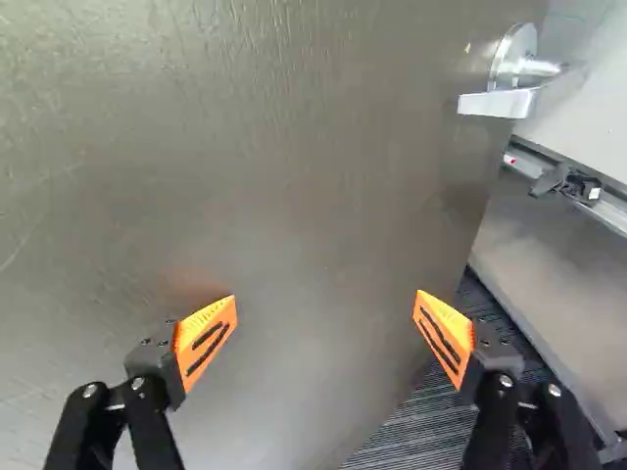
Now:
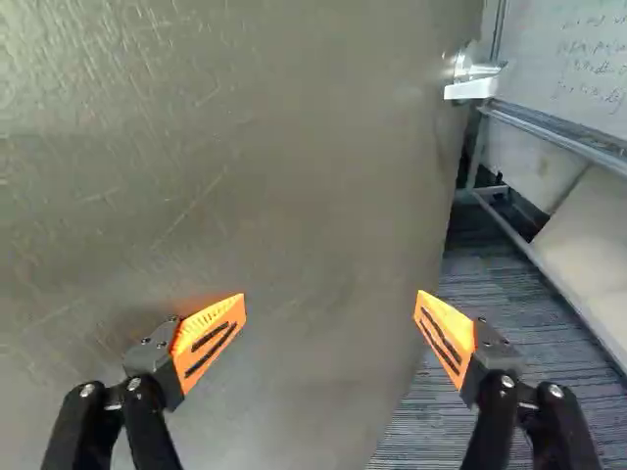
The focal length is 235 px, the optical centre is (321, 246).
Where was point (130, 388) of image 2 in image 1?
on the gripper
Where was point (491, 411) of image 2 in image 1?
on the gripper
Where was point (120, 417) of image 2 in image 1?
on the gripper
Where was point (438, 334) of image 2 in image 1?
on the gripper
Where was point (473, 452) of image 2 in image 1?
on the gripper
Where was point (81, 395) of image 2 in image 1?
on the gripper
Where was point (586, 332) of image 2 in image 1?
[478, 281]
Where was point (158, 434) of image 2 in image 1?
on the gripper
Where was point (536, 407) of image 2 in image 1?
on the gripper
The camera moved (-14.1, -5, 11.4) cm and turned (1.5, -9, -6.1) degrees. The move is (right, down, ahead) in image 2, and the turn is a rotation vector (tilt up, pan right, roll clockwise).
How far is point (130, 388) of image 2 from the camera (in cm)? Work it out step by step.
In image 1: it moves with the camera, so can't triangulate
Depth ≈ 9.8 cm
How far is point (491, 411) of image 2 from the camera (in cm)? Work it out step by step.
In image 1: it moves with the camera, so can't triangulate
Depth ≈ 9.1 cm
